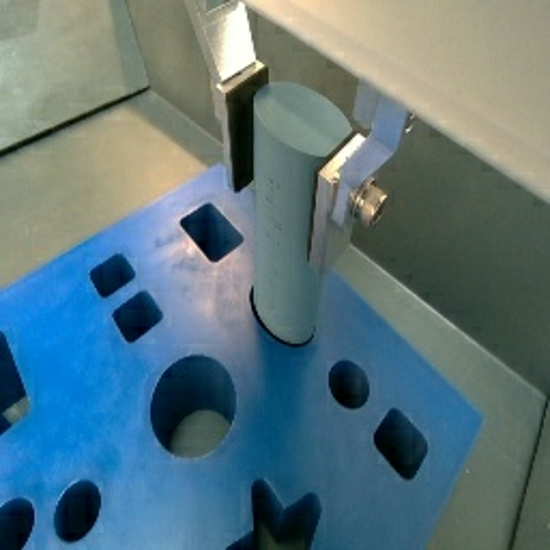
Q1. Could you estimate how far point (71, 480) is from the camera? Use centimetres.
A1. approx. 14.8 cm

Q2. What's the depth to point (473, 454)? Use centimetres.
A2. approx. 21.7 cm

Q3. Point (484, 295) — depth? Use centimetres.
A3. approx. 25.2 cm

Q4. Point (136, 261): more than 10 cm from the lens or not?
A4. yes

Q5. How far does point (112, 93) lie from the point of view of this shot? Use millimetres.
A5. approx. 416 mm

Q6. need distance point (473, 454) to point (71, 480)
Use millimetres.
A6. approx. 233 mm

